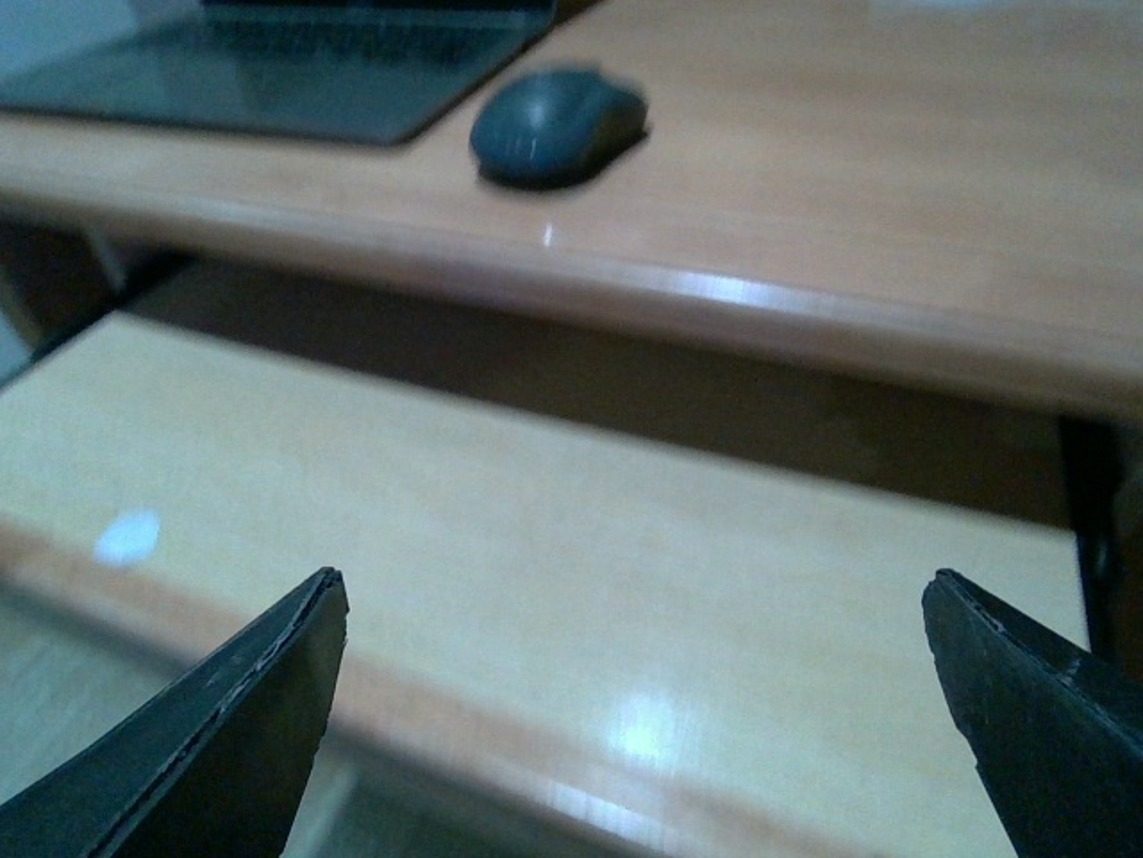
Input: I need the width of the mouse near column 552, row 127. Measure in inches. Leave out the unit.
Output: 3.3
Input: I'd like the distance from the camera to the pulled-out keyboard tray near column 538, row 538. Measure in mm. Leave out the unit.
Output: 267
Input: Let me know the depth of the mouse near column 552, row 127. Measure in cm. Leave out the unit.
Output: 30.1
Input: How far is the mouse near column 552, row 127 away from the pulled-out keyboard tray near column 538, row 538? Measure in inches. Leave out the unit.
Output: 6.8
